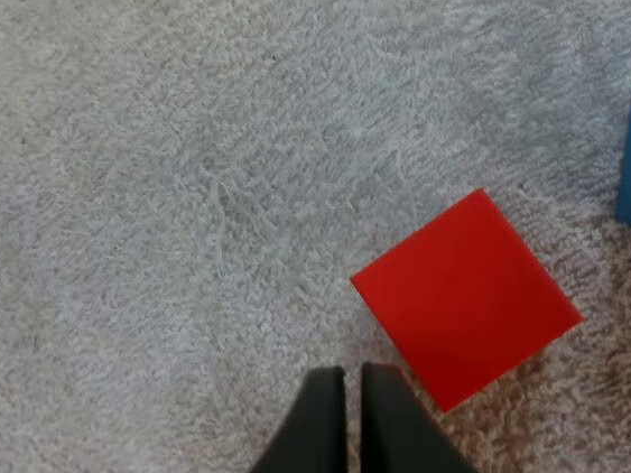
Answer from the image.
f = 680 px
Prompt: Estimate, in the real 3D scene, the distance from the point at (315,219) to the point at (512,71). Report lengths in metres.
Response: About 0.076 metres apart.

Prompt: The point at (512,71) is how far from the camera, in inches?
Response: Its depth is about 8.4 inches.

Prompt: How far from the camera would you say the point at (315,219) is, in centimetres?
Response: The point at (315,219) sits about 21.7 centimetres away.

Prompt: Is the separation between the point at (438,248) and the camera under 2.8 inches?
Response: nope

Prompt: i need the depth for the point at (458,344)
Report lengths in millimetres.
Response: 162 millimetres.

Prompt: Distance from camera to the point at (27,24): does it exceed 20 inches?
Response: nope

